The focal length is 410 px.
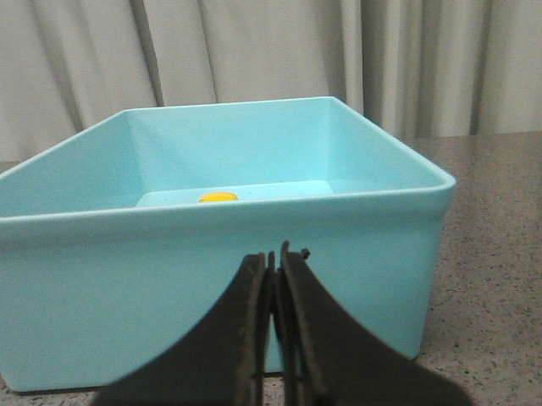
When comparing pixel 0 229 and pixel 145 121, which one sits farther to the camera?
pixel 145 121

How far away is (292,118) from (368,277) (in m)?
0.303

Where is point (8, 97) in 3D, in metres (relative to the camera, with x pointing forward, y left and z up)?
(0.663, 0.417, 0.137)

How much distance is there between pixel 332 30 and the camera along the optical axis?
2.095 feet

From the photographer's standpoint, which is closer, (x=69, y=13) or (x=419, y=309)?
(x=419, y=309)

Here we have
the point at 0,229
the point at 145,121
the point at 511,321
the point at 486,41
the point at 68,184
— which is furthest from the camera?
the point at 486,41

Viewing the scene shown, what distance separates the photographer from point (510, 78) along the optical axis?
660 millimetres

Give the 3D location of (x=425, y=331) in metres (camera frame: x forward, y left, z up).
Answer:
(0.244, -0.090, -0.086)

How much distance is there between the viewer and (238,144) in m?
0.481

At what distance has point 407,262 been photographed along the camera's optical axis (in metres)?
0.194

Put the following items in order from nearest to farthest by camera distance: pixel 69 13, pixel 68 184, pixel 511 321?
pixel 511 321 < pixel 68 184 < pixel 69 13

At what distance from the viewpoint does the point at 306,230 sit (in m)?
0.183

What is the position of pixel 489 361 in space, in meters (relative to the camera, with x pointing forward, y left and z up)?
(0.219, -0.114, -0.093)

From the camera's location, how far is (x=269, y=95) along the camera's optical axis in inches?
26.22

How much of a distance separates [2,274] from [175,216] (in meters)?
0.082

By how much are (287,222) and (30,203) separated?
0.168 meters

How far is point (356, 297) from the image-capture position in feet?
0.661

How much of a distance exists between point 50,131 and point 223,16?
33.6cm

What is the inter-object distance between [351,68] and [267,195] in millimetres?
297

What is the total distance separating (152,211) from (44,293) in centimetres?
6.6

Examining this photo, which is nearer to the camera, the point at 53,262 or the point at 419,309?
the point at 53,262

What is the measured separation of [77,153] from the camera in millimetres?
326

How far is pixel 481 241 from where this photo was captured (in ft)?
1.114
